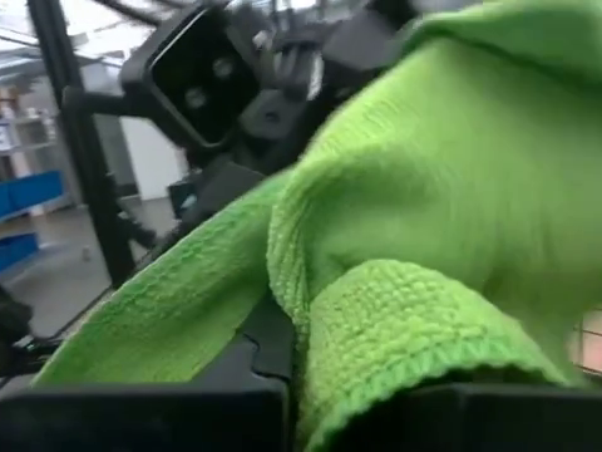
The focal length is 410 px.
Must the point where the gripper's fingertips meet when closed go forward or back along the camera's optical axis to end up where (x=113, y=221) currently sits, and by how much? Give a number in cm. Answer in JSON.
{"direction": "forward", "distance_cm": 44.8}

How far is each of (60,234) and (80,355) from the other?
473.5 centimetres

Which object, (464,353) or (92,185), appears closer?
(464,353)

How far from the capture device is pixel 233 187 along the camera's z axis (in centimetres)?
13.9

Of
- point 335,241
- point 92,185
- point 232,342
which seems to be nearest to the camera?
point 232,342

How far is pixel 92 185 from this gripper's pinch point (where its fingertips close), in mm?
528

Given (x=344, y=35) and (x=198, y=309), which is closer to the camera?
(x=198, y=309)

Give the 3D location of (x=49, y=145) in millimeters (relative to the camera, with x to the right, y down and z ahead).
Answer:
(-2621, -844, 3983)

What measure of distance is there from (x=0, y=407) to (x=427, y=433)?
0.137ft

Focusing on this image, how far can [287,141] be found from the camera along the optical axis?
170mm

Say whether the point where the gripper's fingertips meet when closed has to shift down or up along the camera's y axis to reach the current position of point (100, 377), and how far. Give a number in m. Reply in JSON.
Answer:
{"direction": "down", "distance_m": 0.020}

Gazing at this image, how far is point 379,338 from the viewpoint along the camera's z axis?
64 mm

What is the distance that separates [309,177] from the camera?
0.09m

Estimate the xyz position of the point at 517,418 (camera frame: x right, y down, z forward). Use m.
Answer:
(0.019, 0.017, 0.037)

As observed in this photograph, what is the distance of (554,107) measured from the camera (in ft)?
0.39

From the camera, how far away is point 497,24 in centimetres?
11.1

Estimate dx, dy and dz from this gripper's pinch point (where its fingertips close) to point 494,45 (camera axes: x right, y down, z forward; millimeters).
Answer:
(52, -68, 6)

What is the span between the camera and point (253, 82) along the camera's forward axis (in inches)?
7.14

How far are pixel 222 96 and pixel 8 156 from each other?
4.43 meters

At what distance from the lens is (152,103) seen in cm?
17.1

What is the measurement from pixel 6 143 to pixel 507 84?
4566mm

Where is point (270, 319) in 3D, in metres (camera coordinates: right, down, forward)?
(-0.006, 0.019, 0.080)

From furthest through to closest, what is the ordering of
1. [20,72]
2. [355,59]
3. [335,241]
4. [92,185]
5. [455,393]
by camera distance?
[20,72]
[92,185]
[355,59]
[335,241]
[455,393]

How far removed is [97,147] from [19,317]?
0.31 metres

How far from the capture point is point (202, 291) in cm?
10.2

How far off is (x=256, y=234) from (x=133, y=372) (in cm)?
4.8
